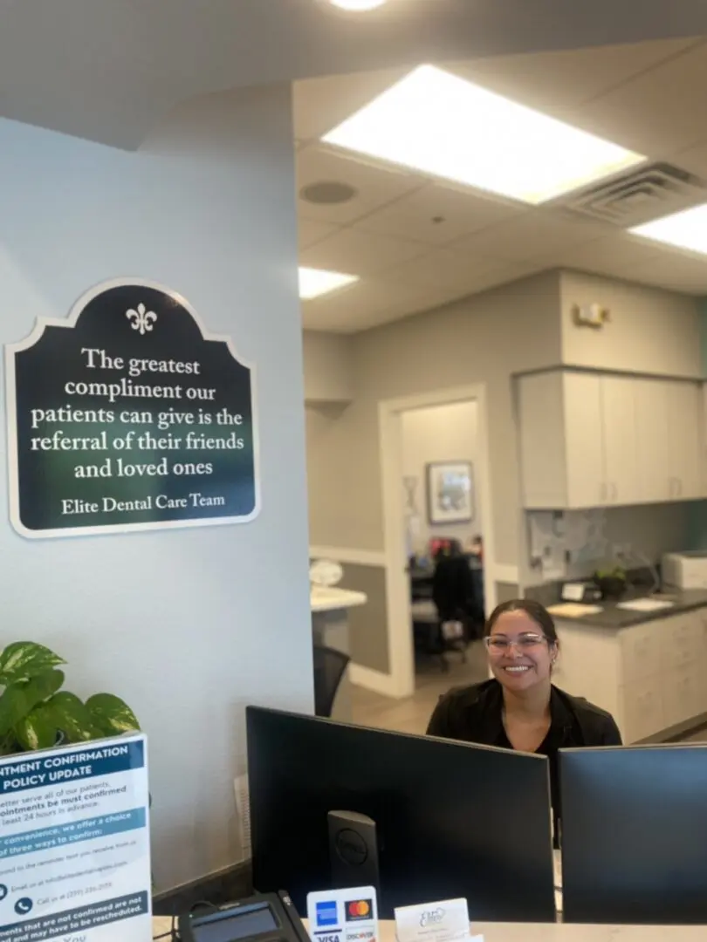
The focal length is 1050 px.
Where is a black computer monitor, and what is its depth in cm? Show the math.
Position in the image: (410, 811)
Opposite edges: (249, 777), (552, 854)
Span in the image = √((552 - 249)² + (854 - 777)²) = 313 px
True span ≈ 61.3 cm
Depth = focal length × true span / span in the image = 1050 × 61.3 / 313 = 205.6 cm
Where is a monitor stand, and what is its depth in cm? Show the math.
Position in the image: (353, 850)
Opposite edges: (346, 811), (360, 885)
Span in the image = √((360 - 346)² + (885 - 811)²) = 75 px
True span ≈ 15.0 cm
Depth = focal length × true span / span in the image = 1050 × 15.0 / 75 = 210.0 cm
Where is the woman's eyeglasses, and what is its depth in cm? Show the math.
Position in the image: (507, 643)
Opposite edges: (485, 645), (545, 639)
Span in the image = √((545 - 485)² + (645 - 639)²) = 60 px
True span ≈ 16.1 cm
Depth = focal length × true span / span in the image = 1050 × 16.1 / 60 = 281.8 cm
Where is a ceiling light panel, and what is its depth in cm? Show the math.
Position in the image: (477, 139)
Opposite edges: (346, 119), (635, 164)
Span in the image = √((635 - 346)² + (164 - 119)²) = 292 px
True span ≈ 93.4 cm
Depth = focal length × true span / span in the image = 1050 × 93.4 / 292 = 335.9 cm
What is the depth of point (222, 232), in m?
2.614
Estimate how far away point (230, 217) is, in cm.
263.2
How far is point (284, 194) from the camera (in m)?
2.721
